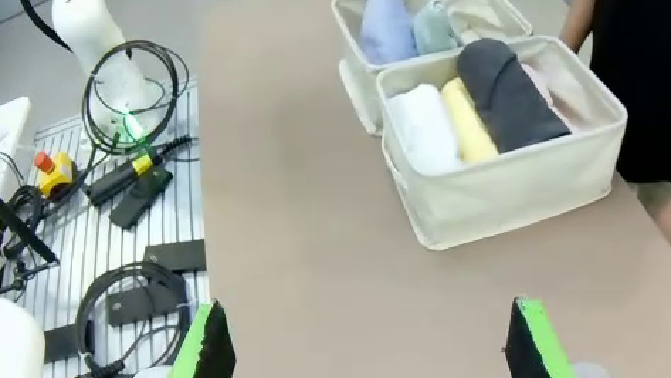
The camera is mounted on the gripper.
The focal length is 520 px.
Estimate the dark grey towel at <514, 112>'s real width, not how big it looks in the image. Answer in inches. 3.1 inches.
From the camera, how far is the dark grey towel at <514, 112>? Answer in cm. 61.7 centimetres.
